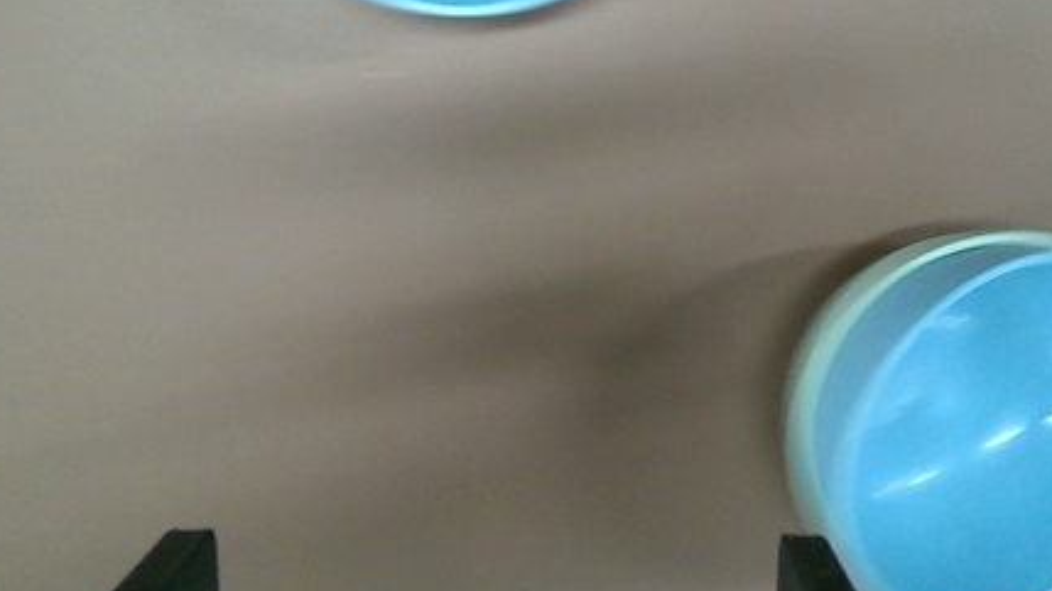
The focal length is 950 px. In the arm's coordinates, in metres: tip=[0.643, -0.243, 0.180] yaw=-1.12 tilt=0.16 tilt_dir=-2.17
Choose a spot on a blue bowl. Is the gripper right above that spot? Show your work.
Blue bowl: at (987, 393)
Going straight down, the gripper lands at: (490, 249)
Error right in the picture ≈ 0.183 m
Error up in the picture ≈ -0.058 m
Picture right, in the arm's axes = (cos(yaw), sin(yaw)) = (cos(-1.12), sin(-1.12)) = (0.436, -0.900)
Picture up, in the arm's axes = (-sin(yaw), cos(yaw)) = (0.900, 0.436)
Move = error right * picture right + error up * picture up = 0.183 * (0.436, -0.900) + (-0.058) * (0.900, 0.436) = (0.028, -0.190) m
Target = tip + move = (0.643, -0.243) + (0.028, -0.190) = (0.671, -0.433) m
Distance to move = sqrt(0.028^2 + (-0.190)^2) = 0.192 m
Lined up (within 0.02 m)? 0.192 >= 0.02, so no
